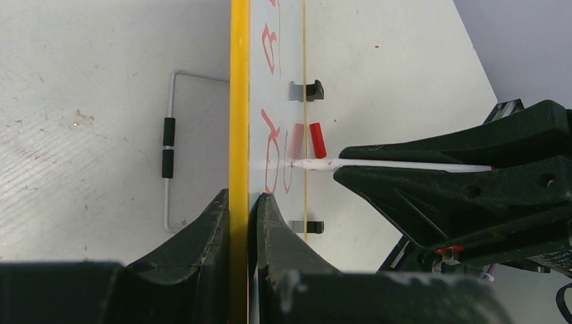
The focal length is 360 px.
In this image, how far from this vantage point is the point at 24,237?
259 mm

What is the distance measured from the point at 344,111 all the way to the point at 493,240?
27.1 centimetres

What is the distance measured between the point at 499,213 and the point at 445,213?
3.1cm

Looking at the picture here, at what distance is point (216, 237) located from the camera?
0.305 ft

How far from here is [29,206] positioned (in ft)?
0.858

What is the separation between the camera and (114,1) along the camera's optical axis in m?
0.306

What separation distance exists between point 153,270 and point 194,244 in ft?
0.068

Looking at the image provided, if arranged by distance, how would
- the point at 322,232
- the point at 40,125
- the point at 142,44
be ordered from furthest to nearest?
the point at 322,232 > the point at 142,44 > the point at 40,125

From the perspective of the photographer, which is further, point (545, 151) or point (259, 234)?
point (545, 151)

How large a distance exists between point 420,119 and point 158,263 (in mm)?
531

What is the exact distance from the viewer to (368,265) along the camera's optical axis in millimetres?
468

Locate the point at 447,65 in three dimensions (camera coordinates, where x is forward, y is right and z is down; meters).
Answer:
(0.598, 0.261, -0.156)

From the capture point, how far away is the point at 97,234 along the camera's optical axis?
0.288 meters

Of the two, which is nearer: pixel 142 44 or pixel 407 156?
pixel 407 156

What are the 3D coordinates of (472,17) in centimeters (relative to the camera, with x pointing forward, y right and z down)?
(65.4, 32.9, -25.6)

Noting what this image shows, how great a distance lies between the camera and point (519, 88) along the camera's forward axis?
0.691 meters

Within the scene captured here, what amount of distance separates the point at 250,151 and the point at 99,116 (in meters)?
0.229

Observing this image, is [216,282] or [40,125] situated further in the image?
[40,125]

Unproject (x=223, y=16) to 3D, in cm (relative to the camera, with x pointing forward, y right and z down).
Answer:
(36.7, -6.6, -15.2)

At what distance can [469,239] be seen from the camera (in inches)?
8.75

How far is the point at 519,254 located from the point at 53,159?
32.9 centimetres

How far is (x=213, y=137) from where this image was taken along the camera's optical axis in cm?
35.3

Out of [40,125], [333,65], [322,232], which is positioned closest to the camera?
[40,125]
